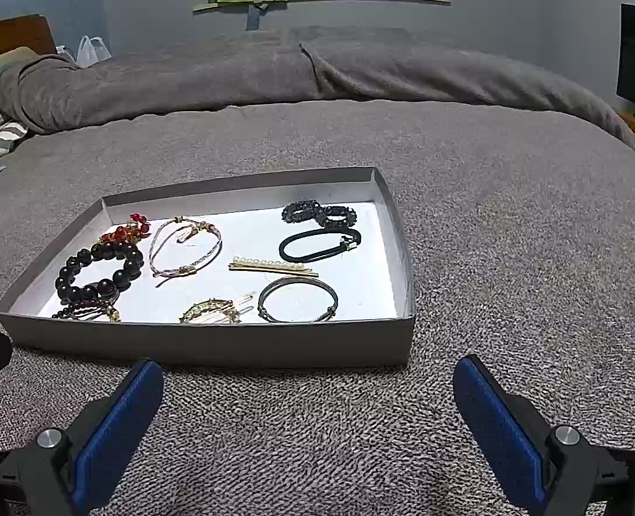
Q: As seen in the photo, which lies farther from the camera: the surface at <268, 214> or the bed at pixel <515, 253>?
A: the surface at <268, 214>
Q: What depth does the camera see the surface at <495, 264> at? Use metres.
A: 0.249 m
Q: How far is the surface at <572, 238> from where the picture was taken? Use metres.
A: 0.265 m
